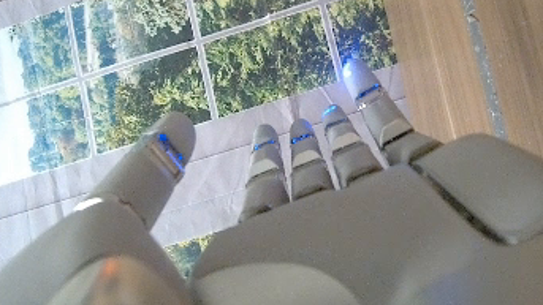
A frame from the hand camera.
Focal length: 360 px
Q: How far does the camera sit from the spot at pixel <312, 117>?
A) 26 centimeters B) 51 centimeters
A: B
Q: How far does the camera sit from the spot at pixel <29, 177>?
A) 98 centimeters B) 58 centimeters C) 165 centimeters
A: B
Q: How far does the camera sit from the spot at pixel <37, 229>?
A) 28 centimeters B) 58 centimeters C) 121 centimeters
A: B
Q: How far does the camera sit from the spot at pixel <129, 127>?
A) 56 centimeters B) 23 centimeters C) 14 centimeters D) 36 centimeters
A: A
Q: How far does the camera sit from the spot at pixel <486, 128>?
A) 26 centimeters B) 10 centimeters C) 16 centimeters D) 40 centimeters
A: A
